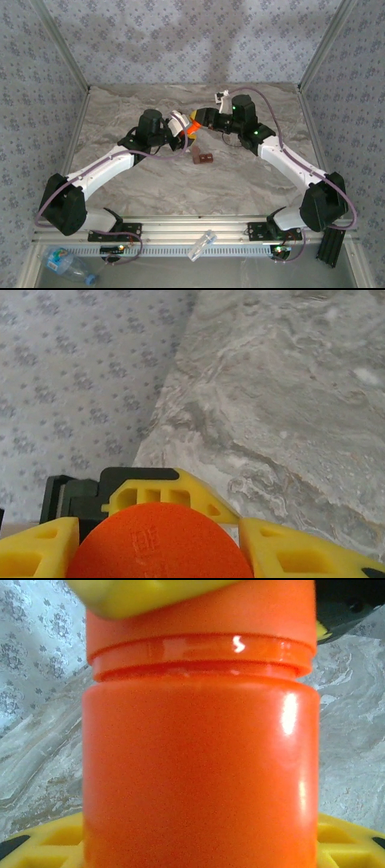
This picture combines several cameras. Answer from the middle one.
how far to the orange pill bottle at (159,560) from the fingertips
1.6 centimeters
